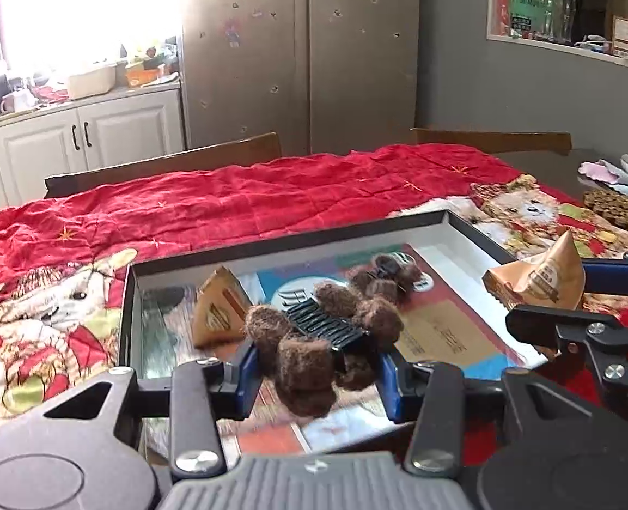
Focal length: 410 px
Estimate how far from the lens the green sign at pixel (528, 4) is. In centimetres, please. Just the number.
97.9
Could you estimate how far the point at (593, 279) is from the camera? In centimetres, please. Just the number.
17.0
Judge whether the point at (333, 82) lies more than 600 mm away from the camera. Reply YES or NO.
YES.
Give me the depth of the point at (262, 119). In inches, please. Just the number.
54.9
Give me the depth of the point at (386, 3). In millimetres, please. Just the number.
1316
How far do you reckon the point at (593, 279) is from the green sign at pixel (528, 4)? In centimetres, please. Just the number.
126.8
